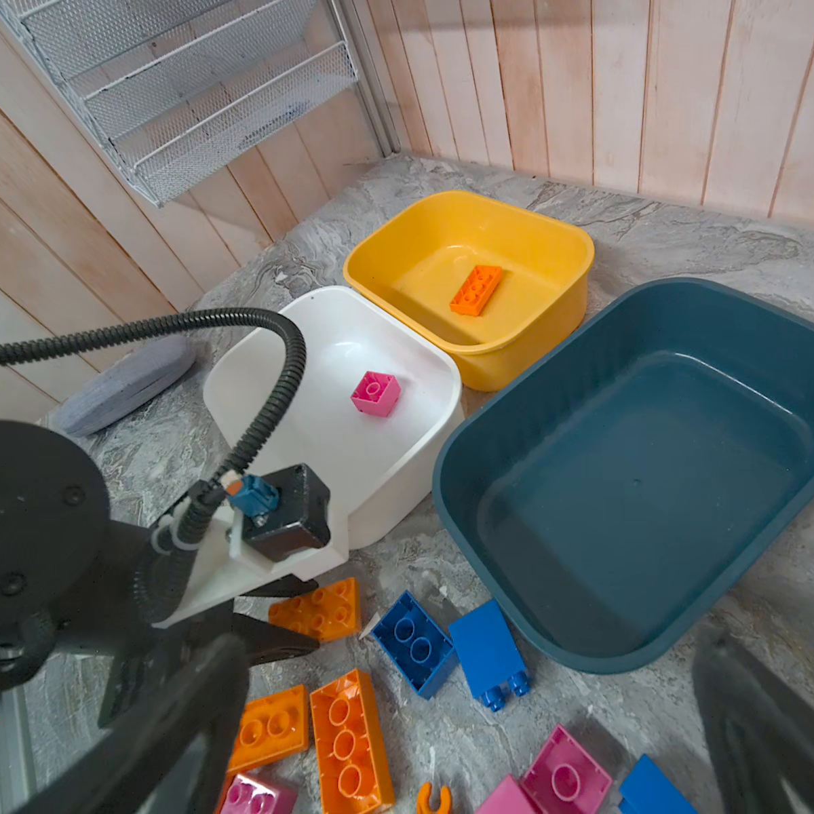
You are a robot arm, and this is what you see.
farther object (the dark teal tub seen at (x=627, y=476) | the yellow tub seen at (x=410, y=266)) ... yellow tub
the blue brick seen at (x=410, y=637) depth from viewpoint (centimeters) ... 28
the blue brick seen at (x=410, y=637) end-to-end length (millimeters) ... 52
